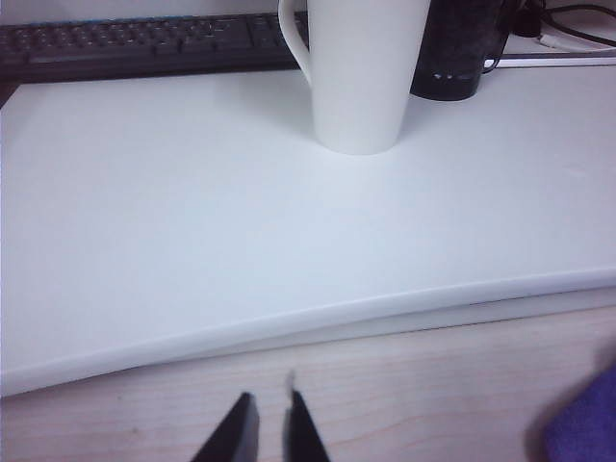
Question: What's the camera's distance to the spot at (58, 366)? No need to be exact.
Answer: Approx. 20 cm.

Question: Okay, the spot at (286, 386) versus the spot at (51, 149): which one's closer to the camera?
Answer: The spot at (286, 386).

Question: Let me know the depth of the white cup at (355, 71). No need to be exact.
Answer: Approx. 29 cm.

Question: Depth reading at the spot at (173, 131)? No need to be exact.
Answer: Approx. 36 cm.

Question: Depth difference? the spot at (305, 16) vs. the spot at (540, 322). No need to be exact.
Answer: Approx. 23 cm.

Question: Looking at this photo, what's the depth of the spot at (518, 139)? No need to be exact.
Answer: Approx. 36 cm.

